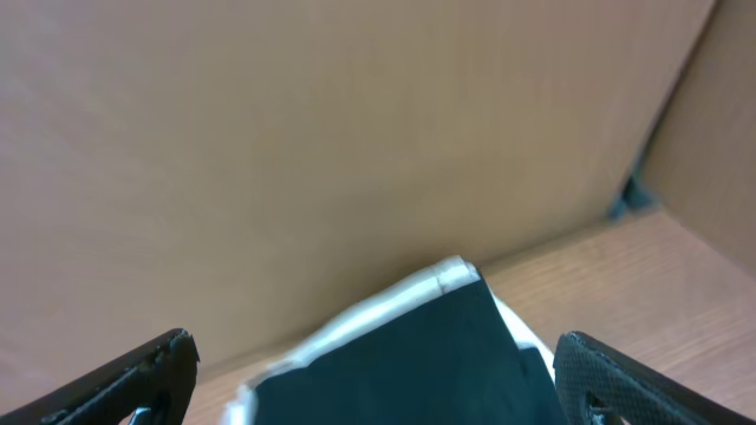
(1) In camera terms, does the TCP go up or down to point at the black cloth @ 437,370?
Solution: down
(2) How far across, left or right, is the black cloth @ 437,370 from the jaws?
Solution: right: 4.4 centimeters
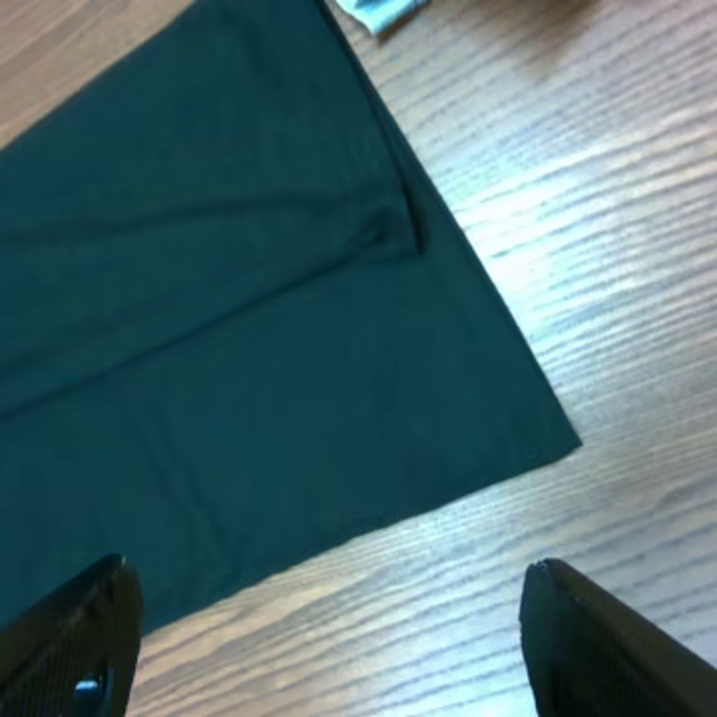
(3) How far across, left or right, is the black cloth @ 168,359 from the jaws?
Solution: left: 9.7 centimeters
